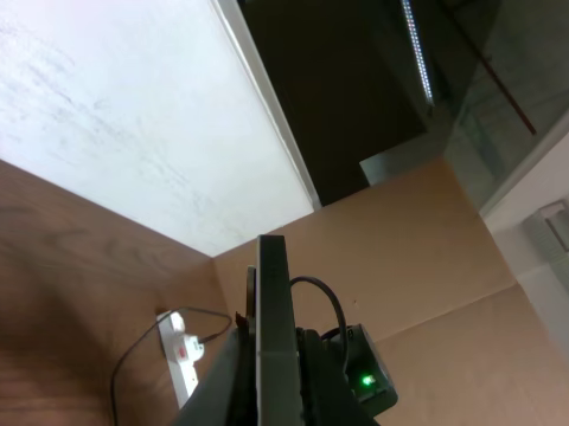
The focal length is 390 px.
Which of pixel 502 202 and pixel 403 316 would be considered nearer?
pixel 403 316

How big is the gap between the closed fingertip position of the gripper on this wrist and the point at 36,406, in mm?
463

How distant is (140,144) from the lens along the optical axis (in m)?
0.615

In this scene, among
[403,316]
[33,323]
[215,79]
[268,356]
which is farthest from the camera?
[403,316]

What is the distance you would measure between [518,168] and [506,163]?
0.217ft

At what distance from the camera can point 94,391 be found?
20.24 inches

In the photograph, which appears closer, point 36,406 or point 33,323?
point 36,406

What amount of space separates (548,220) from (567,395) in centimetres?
268.2

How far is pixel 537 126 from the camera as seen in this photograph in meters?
1.661

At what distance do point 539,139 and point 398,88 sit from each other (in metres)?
1.160

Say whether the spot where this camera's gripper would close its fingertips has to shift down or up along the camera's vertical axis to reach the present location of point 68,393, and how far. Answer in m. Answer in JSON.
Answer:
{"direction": "down", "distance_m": 0.189}

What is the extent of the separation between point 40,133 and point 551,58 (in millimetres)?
1444

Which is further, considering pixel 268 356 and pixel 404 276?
pixel 404 276

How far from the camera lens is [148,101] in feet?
1.758

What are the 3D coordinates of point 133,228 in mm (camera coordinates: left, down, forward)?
(320, 34, 815)

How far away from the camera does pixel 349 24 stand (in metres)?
0.727

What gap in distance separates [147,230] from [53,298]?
1.207ft

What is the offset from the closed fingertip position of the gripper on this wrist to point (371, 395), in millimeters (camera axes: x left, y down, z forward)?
(-71, 115, 215)

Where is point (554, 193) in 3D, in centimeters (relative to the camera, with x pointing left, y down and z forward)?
(-180.0, -13.1, 254.1)

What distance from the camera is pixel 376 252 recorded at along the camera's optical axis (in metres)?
1.075

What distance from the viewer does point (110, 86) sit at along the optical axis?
19.33 inches

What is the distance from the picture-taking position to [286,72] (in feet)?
2.514

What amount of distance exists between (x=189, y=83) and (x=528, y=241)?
3.516m

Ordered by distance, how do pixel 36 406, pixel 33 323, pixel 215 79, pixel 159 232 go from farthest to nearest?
pixel 159 232 → pixel 215 79 → pixel 33 323 → pixel 36 406

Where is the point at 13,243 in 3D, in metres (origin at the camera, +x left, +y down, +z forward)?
(0.346, 0.039, 0.488)

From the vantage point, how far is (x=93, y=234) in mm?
664

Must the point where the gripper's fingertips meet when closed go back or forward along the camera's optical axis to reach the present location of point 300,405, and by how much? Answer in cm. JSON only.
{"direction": "back", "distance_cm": 2.9}
